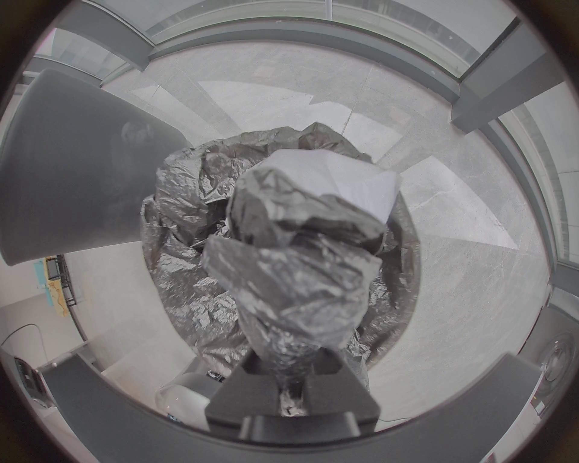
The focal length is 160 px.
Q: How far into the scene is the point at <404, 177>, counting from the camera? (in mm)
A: About 296 millimetres from the camera.
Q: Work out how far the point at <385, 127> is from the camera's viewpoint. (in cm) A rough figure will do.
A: The point at <385, 127> sits about 29 centimetres away.
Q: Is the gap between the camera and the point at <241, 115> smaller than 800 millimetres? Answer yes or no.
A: Yes
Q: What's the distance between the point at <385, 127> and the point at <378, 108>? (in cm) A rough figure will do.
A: They're about 6 centimetres apart.
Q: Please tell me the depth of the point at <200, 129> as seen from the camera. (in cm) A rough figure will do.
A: Around 36 centimetres.
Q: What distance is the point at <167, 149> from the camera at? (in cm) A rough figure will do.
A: Close to 24 centimetres.
